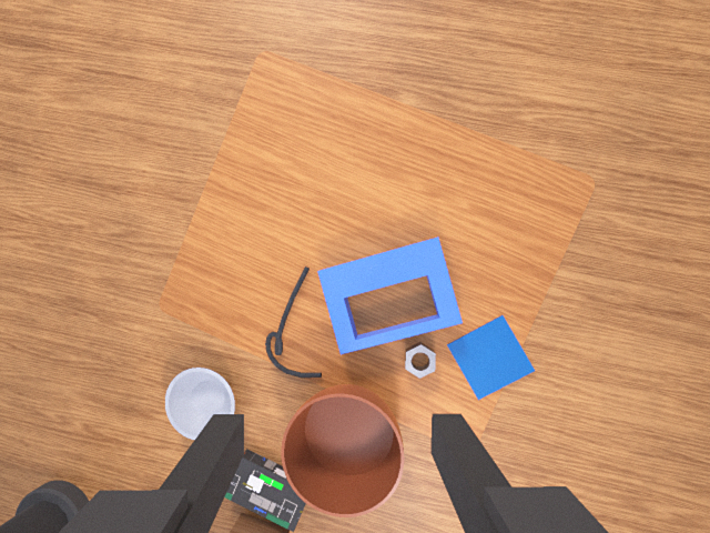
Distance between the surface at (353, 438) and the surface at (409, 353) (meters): 0.12
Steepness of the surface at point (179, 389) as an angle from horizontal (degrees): 50
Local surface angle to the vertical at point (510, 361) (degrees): 90
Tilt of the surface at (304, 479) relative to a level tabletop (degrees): 84
